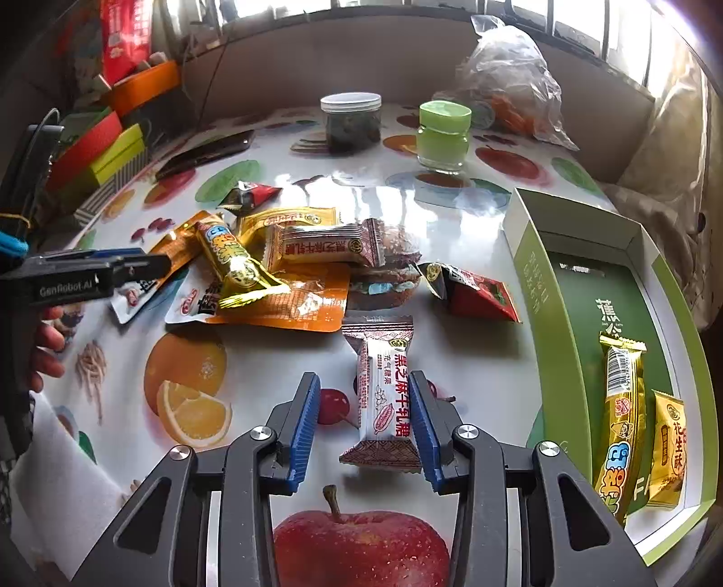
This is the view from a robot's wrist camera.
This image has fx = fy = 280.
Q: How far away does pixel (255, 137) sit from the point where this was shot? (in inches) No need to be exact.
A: 14 in.
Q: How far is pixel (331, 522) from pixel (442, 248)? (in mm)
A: 173 mm.
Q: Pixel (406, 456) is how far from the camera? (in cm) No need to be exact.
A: 9 cm.
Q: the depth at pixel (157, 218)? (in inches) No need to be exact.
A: 9 in.
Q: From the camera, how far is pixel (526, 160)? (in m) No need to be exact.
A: 0.27 m.
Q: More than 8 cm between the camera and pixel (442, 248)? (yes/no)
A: Yes.
